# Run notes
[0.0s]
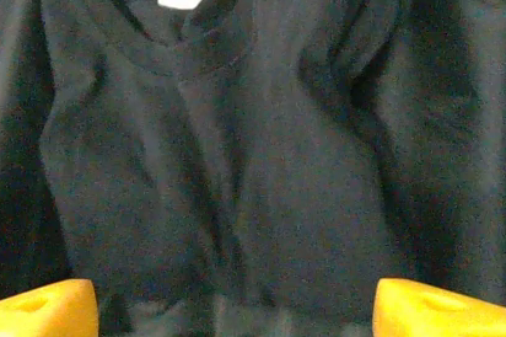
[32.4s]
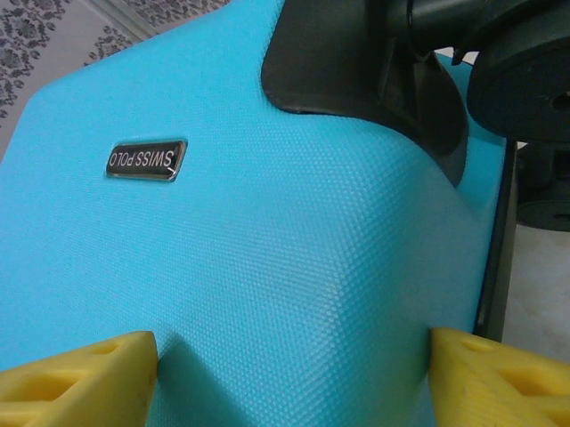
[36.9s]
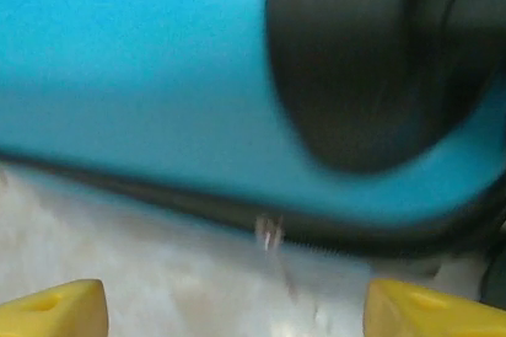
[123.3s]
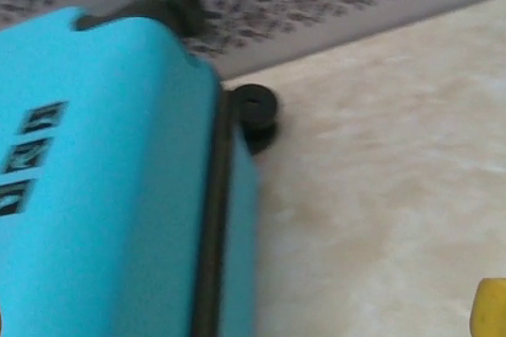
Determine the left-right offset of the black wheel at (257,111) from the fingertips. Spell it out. Twenty-five millimetres to the right.
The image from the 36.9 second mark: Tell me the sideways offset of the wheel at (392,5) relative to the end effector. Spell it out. Thirty-one millimetres to the right.
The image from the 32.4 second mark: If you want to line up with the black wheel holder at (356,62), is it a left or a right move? Right.
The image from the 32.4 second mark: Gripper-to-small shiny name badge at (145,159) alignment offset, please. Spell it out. Fifty-five millimetres to the left / thirty-four millimetres up.
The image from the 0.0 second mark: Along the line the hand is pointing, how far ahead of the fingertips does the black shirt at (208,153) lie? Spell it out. One hundred seventy-nine millimetres.
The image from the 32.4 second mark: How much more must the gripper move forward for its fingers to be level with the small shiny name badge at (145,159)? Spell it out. Sixty-four millimetres.
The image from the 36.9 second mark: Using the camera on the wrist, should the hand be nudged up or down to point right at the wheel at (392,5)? Up.
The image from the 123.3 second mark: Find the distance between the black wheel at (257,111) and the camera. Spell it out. Four hundred seventy-five millimetres.
